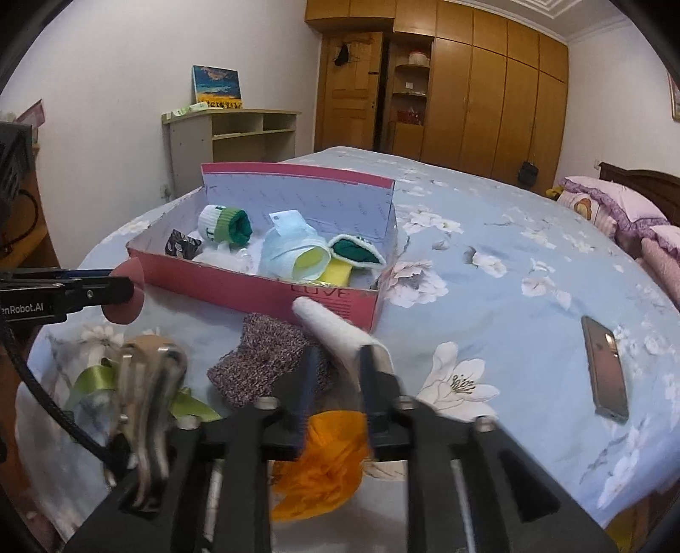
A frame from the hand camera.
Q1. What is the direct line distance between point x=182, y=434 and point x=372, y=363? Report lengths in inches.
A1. 2.9

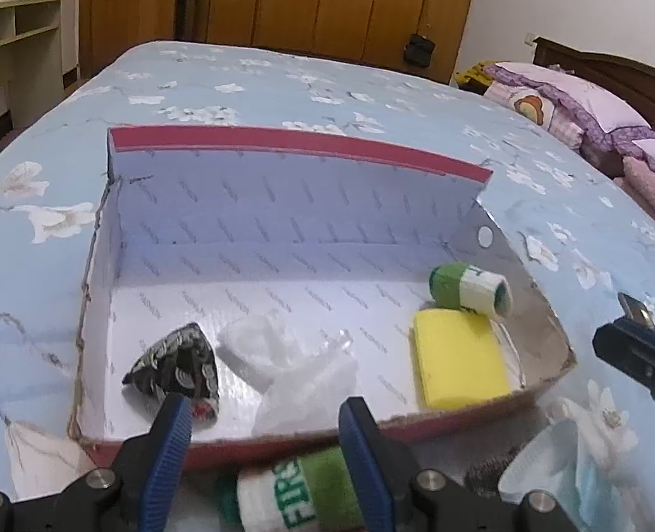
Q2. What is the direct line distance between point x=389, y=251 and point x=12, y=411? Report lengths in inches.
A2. 11.2

